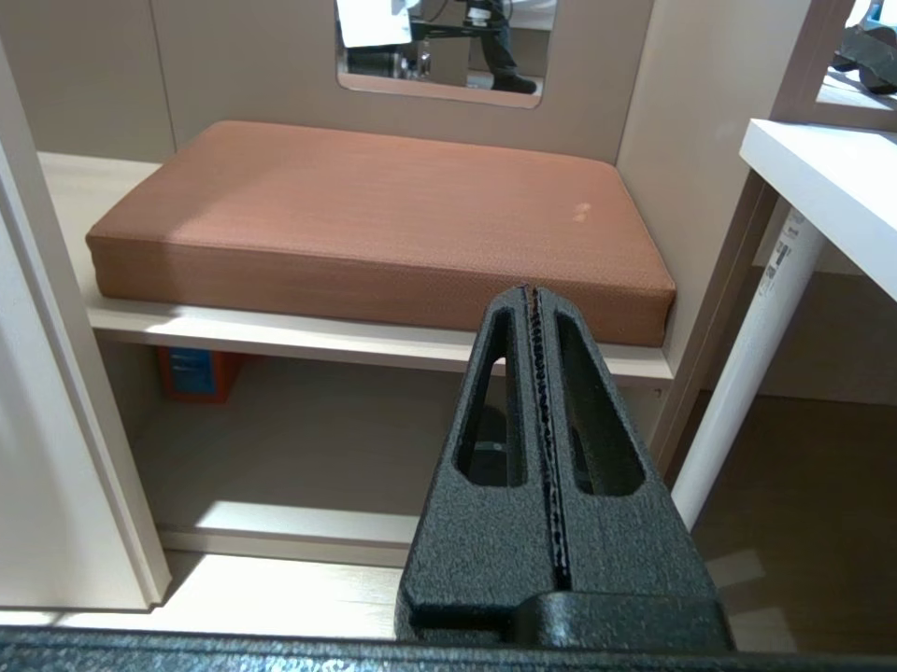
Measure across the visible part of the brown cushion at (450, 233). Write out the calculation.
Actual size: about 65.6 cm
Endpoints: (118, 203), (657, 253)
Size in pixels = sqrt((657 - 118)^2 + (253 - 203)^2) = 541 px
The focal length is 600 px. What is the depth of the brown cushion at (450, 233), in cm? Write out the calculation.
Depth = focal length * actual size / size in pixels = 600 * 65.6 / 541 = 72.8 cm
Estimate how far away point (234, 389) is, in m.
1.085
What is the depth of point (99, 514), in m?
0.709
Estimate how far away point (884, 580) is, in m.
0.993
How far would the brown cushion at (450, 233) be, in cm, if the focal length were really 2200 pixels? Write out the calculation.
Depth = focal length * actual size / size in pixels = 2200 * 65.6 / 541 = 266.8 cm
